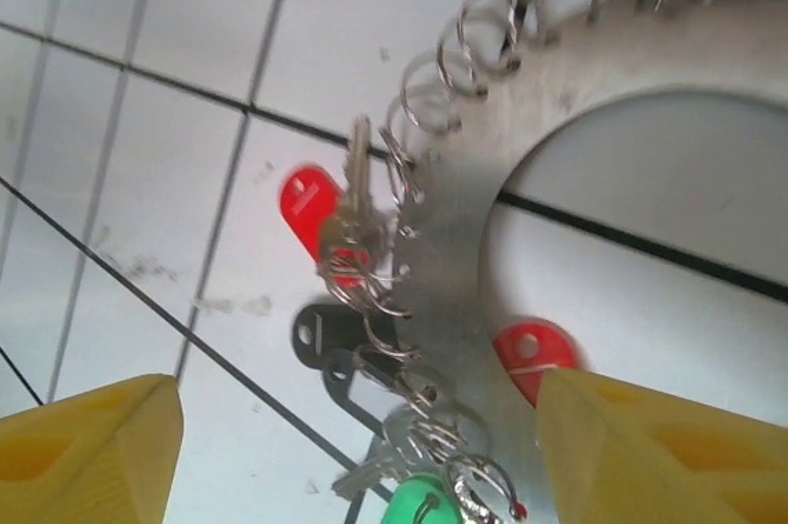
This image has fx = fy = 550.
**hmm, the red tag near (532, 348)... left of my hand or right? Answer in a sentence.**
The lateral correction needed for the red tag near (532, 348) is to the right.

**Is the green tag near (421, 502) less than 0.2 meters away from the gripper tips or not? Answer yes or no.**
Yes.

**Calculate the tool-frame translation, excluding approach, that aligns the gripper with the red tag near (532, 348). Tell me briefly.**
Move 47 millimeters right and 28 millimeters down.

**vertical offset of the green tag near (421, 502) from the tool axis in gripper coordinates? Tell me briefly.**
The gripper should go 77 millimeters down.

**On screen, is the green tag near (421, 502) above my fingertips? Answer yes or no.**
No.

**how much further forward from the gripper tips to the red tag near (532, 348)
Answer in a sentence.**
Along the tool axis, the red tag near (532, 348) sits beyond the tool tip by 44 millimeters.

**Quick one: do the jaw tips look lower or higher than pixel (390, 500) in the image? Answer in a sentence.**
In the image, the jaw tips appear higher than pixel (390, 500).

